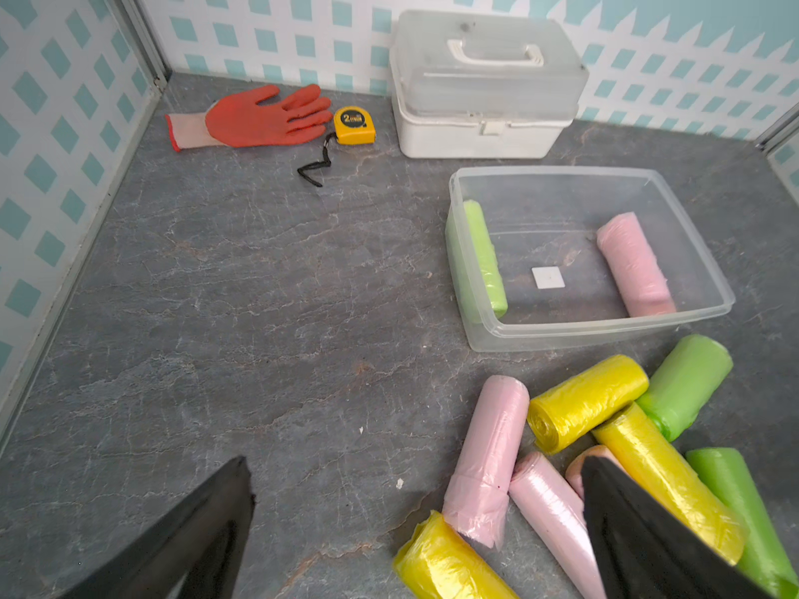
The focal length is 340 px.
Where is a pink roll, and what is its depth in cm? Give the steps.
Position in the image: (475, 500)
Edges: (460, 454), (514, 465)
Span in pixels = sqrt((514 - 460)^2 + (465 - 454)^2) = 55 px
Actual span: about 4.8 cm
Distance from the camera = focal length * actual span / span in pixels = 340 * 4.8 / 55 = 29.7 cm
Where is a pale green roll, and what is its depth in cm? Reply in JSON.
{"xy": [688, 377], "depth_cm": 37.3}
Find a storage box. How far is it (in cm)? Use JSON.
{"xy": [545, 206], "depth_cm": 45.8}
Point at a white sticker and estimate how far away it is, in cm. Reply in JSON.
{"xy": [549, 279], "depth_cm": 45.0}
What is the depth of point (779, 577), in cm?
29.2
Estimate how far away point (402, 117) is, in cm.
46.1
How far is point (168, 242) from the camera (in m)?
0.40
